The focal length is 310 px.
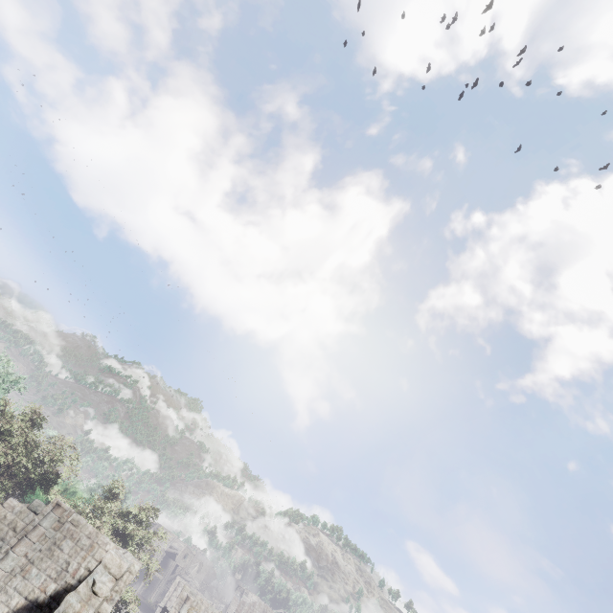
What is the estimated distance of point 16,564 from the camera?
48.8ft

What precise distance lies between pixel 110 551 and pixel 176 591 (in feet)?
182

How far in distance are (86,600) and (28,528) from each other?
12.1 meters

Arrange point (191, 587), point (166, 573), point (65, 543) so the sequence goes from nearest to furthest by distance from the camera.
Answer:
1. point (65, 543)
2. point (191, 587)
3. point (166, 573)

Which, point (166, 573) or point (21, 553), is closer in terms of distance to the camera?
point (21, 553)

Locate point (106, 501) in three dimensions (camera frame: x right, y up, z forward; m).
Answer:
(-14.43, -14.08, 22.14)

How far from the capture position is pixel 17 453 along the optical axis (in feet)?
64.4

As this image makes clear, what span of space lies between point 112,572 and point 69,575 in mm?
10336

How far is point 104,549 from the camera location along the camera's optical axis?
647 inches

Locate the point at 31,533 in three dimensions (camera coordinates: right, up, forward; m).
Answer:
(-13.88, -11.42, 15.45)

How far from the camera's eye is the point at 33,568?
595 inches

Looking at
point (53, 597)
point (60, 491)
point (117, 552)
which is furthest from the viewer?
point (60, 491)

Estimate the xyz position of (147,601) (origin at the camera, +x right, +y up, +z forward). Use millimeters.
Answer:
(-27072, -50463, 52344)

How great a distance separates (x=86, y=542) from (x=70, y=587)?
5.81ft

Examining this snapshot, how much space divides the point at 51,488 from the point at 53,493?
991mm

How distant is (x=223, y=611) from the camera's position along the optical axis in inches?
2562

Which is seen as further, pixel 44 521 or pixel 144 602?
pixel 144 602

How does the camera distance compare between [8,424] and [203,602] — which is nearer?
[8,424]

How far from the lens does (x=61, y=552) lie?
15.8 meters

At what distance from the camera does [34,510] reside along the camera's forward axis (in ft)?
53.4

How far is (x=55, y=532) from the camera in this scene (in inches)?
630

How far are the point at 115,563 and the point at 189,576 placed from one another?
76.8 metres

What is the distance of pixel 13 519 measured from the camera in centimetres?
1583
